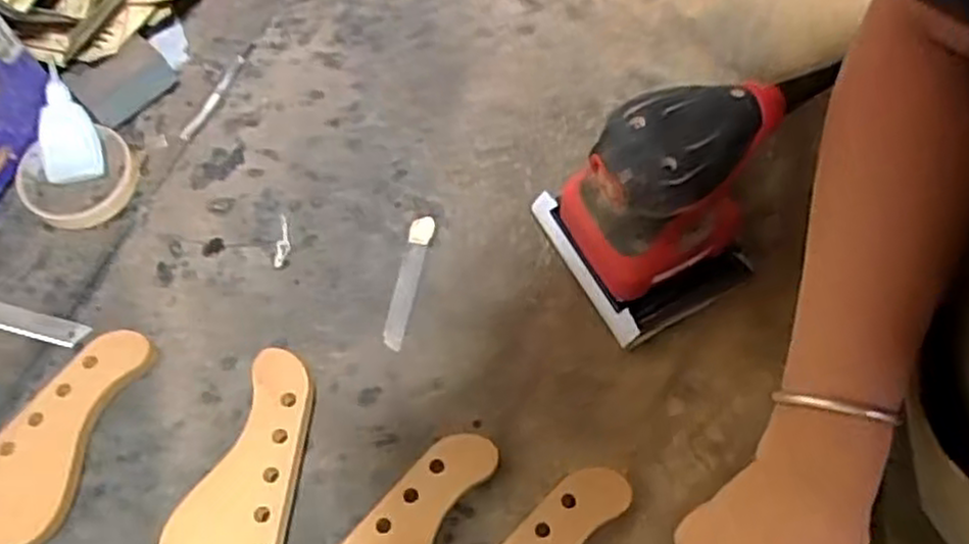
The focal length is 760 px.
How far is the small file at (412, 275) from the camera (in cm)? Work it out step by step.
Opposite edges: (426, 215), (387, 348)
Real span ≈ 9.8 cm
Apparent span = √((426 − 387)² + (348 − 215)²) = 139 px
Depth = focal length × real span / apparent span = 760 × 9.8 / 139 = 53.6 cm
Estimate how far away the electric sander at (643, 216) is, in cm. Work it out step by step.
Opposite edges: (555, 252), (784, 98)
Real span ≈ 17.7 cm
Apparent span = √((784 − 555)² + (252 − 98)²) = 276 px
Depth = focal length × real span / apparent span = 760 × 17.7 / 276 = 48.7 cm
